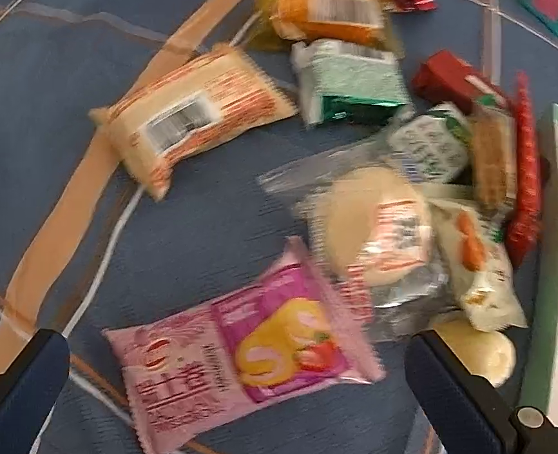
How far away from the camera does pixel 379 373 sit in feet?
0.489

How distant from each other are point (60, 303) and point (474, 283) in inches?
8.06

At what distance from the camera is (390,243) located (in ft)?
0.551

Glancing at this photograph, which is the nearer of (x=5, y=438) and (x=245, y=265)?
(x=5, y=438)

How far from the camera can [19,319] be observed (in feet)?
0.559

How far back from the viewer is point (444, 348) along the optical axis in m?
0.095

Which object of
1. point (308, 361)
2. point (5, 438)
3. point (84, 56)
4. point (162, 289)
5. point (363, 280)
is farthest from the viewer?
point (84, 56)

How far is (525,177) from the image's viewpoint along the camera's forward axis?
186mm

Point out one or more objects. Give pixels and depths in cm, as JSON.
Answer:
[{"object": "green packet", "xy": [350, 82], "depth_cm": 22.5}, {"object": "pink packet", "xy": [243, 349], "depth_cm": 14.1}, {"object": "orange packet", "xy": [323, 12], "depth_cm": 23.8}, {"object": "beige packet", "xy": [191, 115], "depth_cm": 19.3}]

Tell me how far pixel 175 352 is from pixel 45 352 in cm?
6.8

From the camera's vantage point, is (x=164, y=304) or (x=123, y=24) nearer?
(x=164, y=304)

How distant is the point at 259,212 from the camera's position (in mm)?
212

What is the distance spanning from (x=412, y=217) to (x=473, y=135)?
0.214ft

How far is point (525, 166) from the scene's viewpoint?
0.189 metres

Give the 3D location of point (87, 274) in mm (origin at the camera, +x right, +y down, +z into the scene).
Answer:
(-98, 25, 186)

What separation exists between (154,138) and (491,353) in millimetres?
191

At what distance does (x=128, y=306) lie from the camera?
0.600 ft

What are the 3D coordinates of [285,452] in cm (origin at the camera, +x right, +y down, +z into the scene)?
(0.6, 10.5, 16.3)
